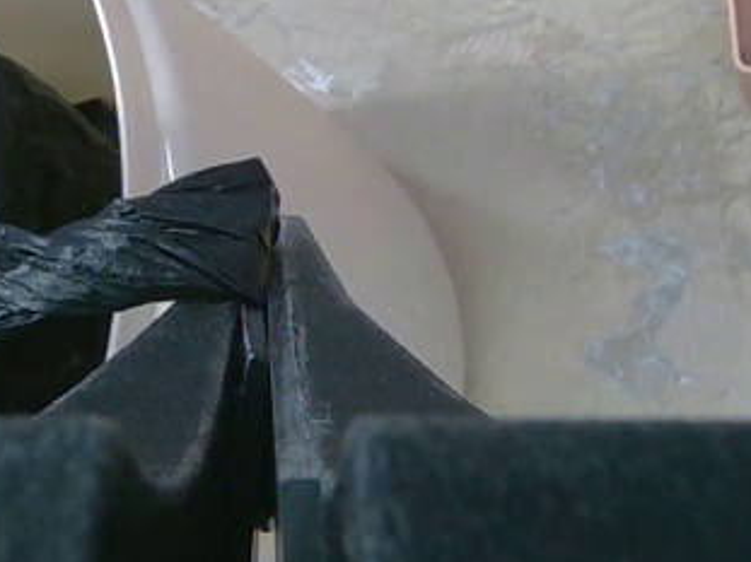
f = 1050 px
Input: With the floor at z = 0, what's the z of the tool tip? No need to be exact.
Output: The drop is 258 mm.
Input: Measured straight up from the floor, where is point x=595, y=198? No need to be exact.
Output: Its height is 0 mm.
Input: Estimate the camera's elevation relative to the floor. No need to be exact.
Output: It's 388 mm up.
